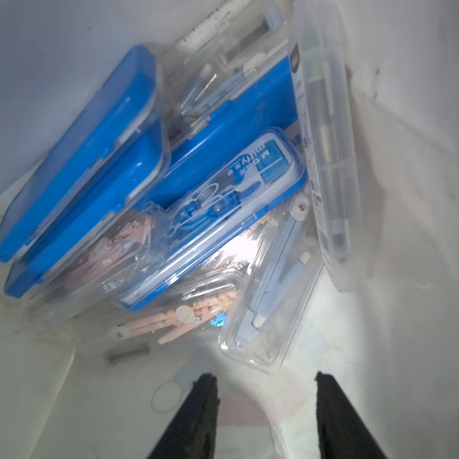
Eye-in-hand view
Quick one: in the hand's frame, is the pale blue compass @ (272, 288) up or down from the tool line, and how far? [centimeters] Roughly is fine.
Go 3 centimeters down.

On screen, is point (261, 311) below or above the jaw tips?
In the camera image, point (261, 311) is above the jaw tips.

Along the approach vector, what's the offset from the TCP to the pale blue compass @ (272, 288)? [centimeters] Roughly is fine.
10 centimeters.

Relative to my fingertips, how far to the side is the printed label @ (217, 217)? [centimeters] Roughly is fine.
Something like 3 centimeters left.

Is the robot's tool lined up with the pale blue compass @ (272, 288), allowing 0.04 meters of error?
yes

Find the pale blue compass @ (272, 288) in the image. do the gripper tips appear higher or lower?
The gripper tips are lower in the image.

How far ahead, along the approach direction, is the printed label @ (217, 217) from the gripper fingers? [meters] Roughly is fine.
Looks like 0.10 meters.

